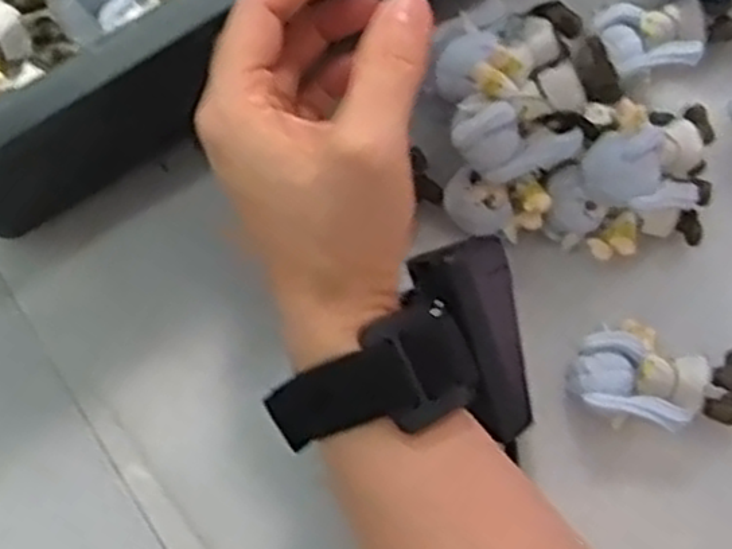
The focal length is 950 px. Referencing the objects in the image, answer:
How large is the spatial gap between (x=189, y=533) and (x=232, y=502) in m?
0.020

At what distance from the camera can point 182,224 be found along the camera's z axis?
38.2 centimetres

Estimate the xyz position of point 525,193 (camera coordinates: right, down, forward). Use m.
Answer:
(0.060, -0.031, 0.355)

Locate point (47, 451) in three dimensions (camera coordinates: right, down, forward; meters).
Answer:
(-0.124, 0.069, 0.369)

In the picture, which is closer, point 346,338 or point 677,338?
point 346,338

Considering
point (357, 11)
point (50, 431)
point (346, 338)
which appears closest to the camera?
point (346, 338)

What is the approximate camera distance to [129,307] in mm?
381

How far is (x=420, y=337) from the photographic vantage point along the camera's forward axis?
0.289m

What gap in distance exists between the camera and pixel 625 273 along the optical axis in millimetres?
373

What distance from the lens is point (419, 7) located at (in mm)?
282

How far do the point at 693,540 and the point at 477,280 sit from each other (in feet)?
0.413

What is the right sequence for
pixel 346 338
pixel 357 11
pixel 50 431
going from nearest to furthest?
pixel 346 338, pixel 357 11, pixel 50 431

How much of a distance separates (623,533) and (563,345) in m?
0.073

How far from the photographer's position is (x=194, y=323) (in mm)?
375

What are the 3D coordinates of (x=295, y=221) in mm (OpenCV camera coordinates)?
(-21, -16, 278)

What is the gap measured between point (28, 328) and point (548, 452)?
212 millimetres

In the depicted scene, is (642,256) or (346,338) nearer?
(346,338)

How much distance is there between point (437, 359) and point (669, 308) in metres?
0.125

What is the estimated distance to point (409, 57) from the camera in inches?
10.74

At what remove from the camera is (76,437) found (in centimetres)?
37.1

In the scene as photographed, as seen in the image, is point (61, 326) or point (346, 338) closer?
point (346, 338)

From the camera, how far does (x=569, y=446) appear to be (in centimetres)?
35.4

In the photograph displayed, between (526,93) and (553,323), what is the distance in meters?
0.091
